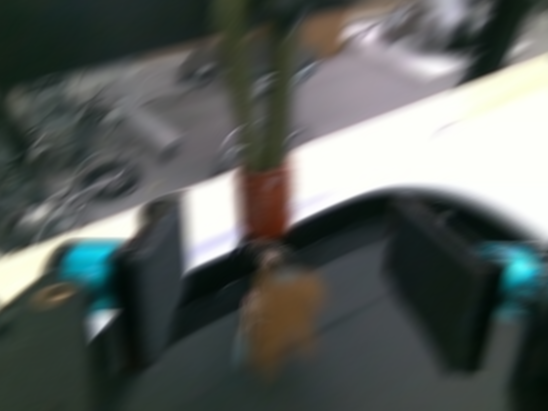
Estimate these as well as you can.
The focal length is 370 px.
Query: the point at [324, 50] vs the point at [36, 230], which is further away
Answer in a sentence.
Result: The farther one is the point at [324, 50].
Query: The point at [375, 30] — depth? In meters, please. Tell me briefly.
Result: 2.528 m from the camera.
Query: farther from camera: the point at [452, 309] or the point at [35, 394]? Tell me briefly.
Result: Looks like the point at [452, 309].
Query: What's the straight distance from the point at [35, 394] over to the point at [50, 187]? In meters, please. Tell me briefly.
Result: 1.560 m or so.
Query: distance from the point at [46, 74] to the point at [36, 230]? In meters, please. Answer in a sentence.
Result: I get 1.323 m.
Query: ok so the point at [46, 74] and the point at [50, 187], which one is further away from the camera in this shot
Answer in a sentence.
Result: The more distant is the point at [50, 187].
